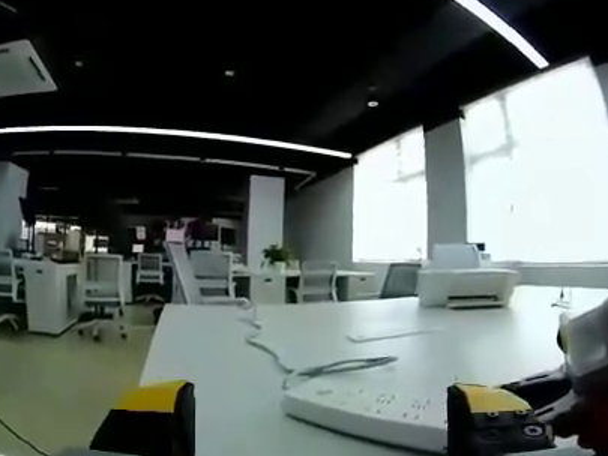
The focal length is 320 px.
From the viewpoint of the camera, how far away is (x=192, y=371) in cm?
45.9

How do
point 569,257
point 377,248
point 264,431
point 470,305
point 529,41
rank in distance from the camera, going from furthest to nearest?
1. point 377,248
2. point 569,257
3. point 529,41
4. point 470,305
5. point 264,431

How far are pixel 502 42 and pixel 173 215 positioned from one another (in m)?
6.039

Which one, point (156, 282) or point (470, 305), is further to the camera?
point (156, 282)

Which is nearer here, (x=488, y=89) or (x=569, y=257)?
(x=569, y=257)

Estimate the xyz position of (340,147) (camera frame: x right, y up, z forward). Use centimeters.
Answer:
(60.3, 136.1, 520.6)

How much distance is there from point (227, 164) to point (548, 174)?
536.6 centimetres

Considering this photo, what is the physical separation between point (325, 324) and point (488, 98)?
126.53 inches

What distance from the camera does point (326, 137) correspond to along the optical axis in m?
4.797

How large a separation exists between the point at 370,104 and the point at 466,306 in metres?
2.664

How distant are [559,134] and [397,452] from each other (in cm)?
311.4

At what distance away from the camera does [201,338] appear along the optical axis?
0.679 m

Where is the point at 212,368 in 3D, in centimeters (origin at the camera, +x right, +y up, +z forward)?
(-15.9, -23.8, 48.7)

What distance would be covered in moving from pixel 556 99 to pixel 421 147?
2.021 m

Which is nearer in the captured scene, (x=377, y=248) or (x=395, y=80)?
(x=395, y=80)

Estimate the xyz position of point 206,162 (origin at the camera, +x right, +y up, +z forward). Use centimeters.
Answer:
(-180.6, 121.6, 557.5)

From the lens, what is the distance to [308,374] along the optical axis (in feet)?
1.586

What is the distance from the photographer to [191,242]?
6203 mm

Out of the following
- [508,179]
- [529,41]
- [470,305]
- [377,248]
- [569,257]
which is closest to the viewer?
[470,305]

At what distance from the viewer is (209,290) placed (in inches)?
125.58

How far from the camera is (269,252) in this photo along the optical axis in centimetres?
415.9

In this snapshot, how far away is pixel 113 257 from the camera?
2.993 m

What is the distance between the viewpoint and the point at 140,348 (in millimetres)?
2703
